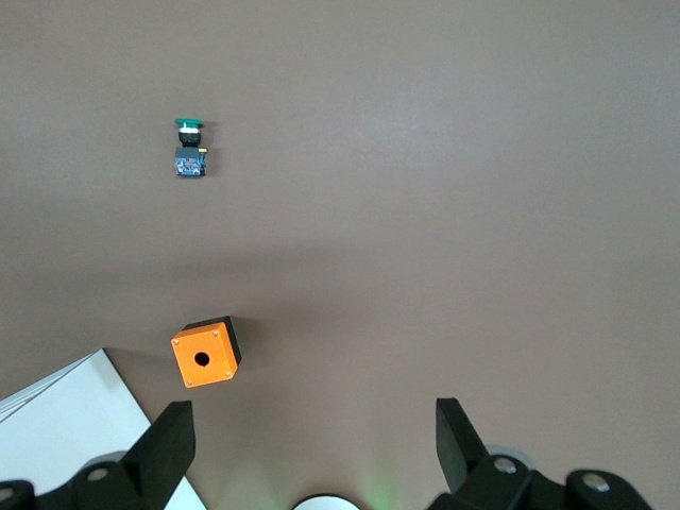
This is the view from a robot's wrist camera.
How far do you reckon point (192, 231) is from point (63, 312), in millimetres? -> approximately 250 millimetres
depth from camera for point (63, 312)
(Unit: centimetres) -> approximately 64.4 centimetres
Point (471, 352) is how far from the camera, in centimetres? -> approximately 66.4 centimetres
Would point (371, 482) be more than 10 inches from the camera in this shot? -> yes
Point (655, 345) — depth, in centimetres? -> approximately 66.5 centimetres
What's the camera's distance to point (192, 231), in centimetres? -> approximately 62.2 centimetres
